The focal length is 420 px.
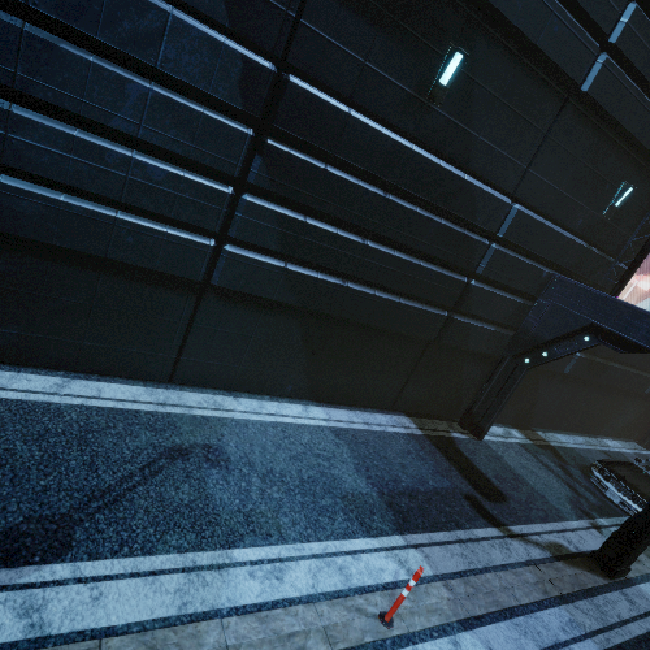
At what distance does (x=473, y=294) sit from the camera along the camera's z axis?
10.4 m

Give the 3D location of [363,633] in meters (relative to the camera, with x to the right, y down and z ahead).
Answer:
(0.45, 3.81, 5.22)

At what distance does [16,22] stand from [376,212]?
234 inches

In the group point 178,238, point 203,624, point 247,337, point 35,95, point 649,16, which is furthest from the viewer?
point 649,16

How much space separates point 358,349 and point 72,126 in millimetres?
6942

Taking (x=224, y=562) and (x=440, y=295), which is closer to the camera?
(x=224, y=562)

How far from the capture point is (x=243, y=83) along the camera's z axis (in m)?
6.04

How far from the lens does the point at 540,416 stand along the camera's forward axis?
49.6ft

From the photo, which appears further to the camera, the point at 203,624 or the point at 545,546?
the point at 545,546

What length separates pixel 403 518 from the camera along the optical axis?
7.63 metres

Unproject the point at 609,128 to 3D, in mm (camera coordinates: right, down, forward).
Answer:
(6424, -4494, 10011)

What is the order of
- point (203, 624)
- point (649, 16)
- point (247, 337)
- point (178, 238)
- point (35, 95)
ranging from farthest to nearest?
1. point (649, 16)
2. point (247, 337)
3. point (178, 238)
4. point (35, 95)
5. point (203, 624)

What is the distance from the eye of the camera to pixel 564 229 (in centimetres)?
1134

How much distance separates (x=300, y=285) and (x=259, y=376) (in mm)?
2286

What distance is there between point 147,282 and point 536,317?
9.61 meters

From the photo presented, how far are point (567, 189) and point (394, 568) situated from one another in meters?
9.24

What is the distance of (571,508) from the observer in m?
10.9

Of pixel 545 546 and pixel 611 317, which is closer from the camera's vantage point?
pixel 545 546

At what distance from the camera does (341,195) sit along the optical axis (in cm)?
759

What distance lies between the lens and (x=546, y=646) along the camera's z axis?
6.44 meters

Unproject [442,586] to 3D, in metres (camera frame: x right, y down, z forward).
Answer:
(1.76, 3.99, 6.53)

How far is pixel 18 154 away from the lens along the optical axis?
5.21m

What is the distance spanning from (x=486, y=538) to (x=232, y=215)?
7639 mm
